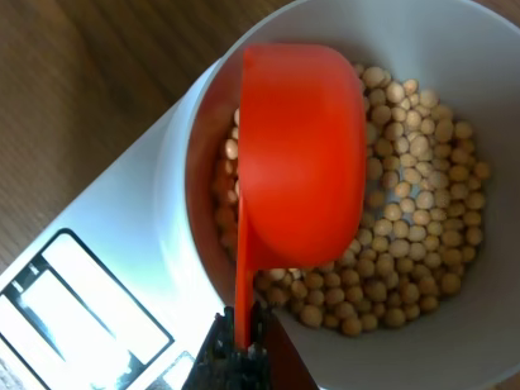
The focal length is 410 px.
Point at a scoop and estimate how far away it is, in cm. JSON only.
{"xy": [301, 142], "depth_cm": 9.1}
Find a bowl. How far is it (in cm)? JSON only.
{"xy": [410, 28], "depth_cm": 13.1}
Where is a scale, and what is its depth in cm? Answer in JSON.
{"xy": [92, 314], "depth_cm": 17.4}
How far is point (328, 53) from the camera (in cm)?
10.4
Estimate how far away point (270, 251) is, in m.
0.098
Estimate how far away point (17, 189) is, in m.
0.200
